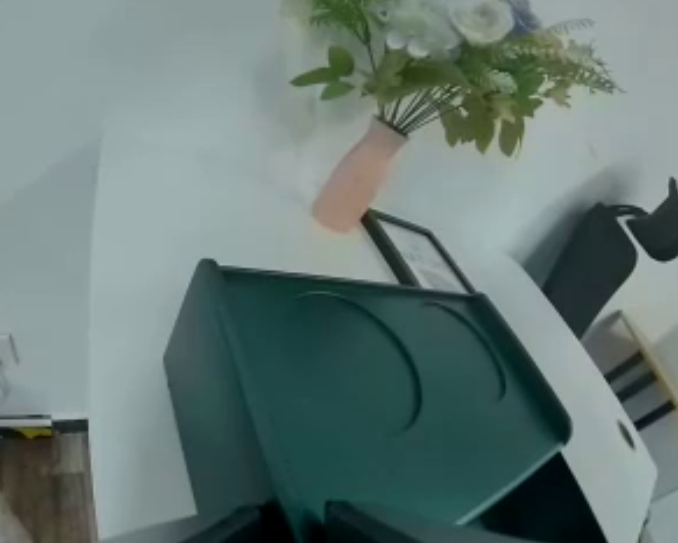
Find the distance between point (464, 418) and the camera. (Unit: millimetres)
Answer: Roughly 177mm from the viewpoint.
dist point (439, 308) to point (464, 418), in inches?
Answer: It's about 3.6in.
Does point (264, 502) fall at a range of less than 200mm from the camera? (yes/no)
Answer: Yes
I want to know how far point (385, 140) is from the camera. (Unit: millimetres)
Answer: Looks like 366mm.
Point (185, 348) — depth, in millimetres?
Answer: 145mm.
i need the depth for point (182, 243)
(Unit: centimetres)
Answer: 26.2cm or so.
